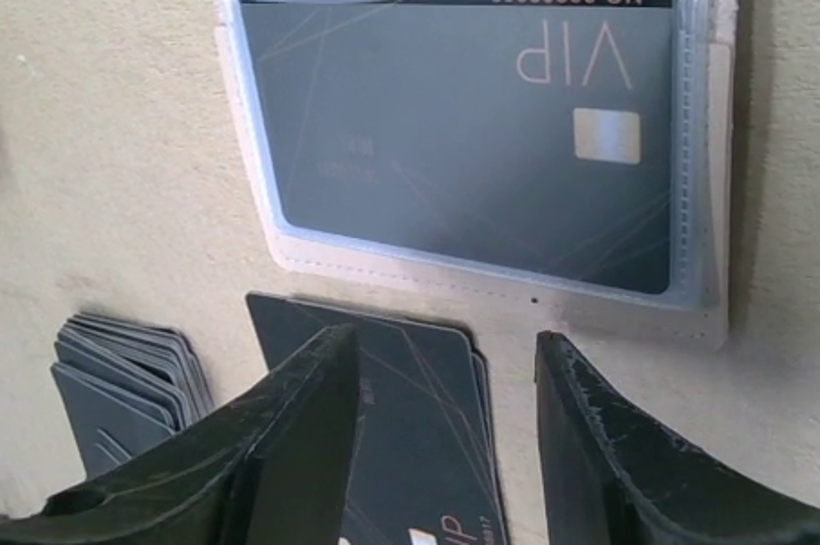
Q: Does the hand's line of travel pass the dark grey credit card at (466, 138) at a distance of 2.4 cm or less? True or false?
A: false
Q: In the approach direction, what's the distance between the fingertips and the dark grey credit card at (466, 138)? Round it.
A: 2 cm
